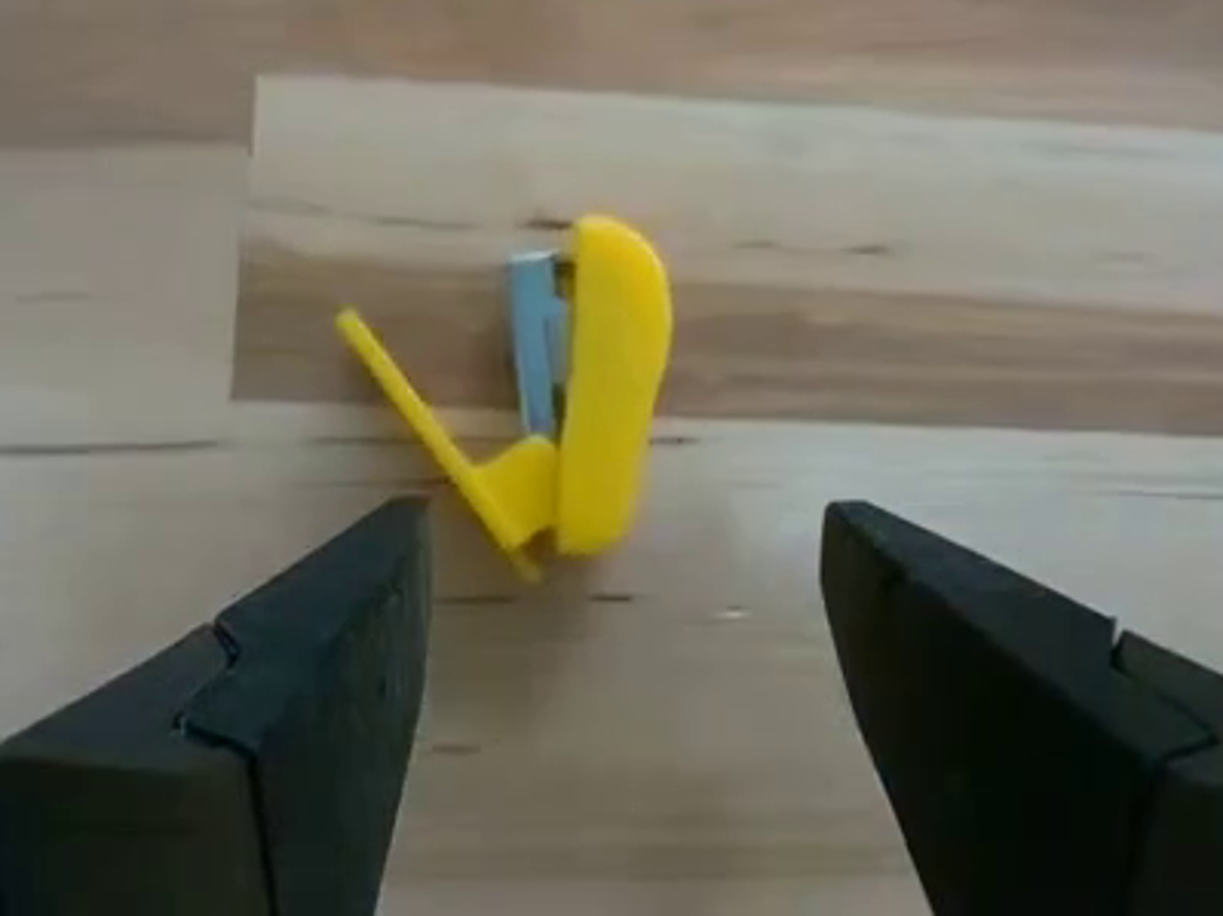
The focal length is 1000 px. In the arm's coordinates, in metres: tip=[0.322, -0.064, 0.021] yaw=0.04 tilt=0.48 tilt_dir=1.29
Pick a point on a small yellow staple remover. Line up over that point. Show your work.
Small yellow staple remover: pixel (553, 485)
Going straight down, the gripper lands at: (607, 540)
Gap right in the picture: about -0.006 m
Gap up in the picture: about 0.006 m
Picture right, in the arm's axes = (cos(yaw), sin(yaw)) = (cos(0.04), sin(0.04)) = (0.999, 0.040)
Picture up, in the arm's axes = (-sin(yaw), cos(yaw)) = (-0.040, 0.999)
Move = gap right * picture right + gap up * picture up = -0.006 * (0.999, 0.040) + 0.006 * (-0.040, 0.999) = (-0.006, 0.006) m
Target = tip + move = (0.322, -0.064) + (-0.006, 0.006) = (0.316, -0.058) m
Distance to move = sqrt((-0.006)^2 + 0.006^2) = 0.008 m
Lined up to begin with (within 0.02 m)? 0.008 < 0.02, so yes
